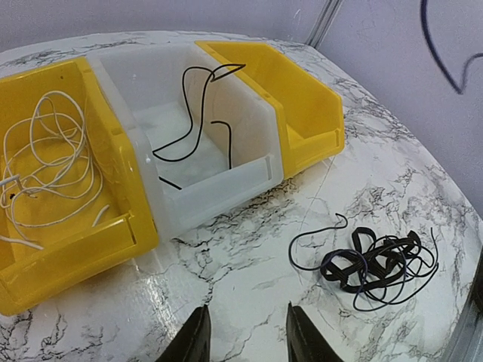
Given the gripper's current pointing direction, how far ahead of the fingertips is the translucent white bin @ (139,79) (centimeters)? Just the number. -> 20.0
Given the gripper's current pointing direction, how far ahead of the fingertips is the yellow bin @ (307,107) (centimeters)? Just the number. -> 25.7
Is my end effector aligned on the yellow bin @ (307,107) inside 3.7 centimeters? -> No.
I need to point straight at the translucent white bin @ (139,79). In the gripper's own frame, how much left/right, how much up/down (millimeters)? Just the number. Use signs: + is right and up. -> -114, 90
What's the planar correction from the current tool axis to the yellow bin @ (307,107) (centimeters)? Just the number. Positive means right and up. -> 7.6, 5.0
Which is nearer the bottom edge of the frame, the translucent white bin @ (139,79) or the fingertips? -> The fingertips.
